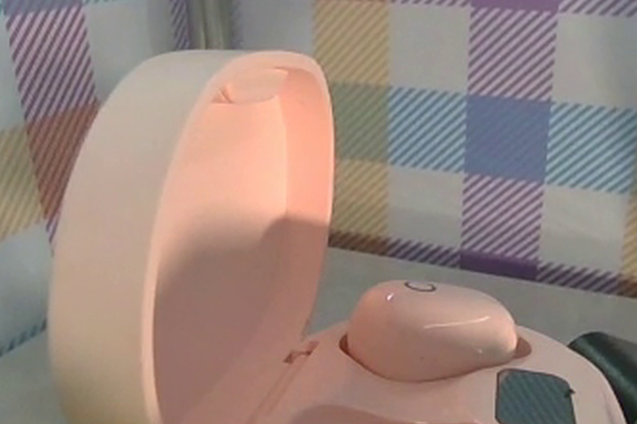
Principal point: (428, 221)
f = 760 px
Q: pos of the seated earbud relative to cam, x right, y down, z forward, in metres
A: [-0.002, 0.013, 0.086]
